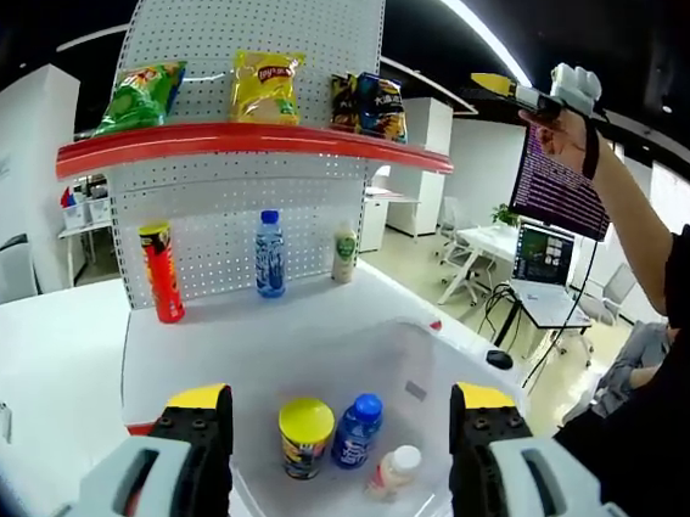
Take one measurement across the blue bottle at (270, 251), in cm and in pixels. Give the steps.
Physical size ≈ 20.9 cm
Endpoints: (270, 209), (270, 297)
Size in pixels = 297 - 209 = 88 px
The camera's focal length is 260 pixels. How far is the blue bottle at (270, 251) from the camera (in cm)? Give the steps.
Depth = focal length * physical size / size in pixels = 260 * 20.9 / 88 = 61.8 cm
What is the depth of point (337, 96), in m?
0.552
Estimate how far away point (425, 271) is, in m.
3.157
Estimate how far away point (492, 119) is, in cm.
377.1
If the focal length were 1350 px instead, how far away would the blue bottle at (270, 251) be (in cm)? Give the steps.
Depth = focal length * physical size / size in pixels = 1350 * 20.9 / 88 = 320.6 cm
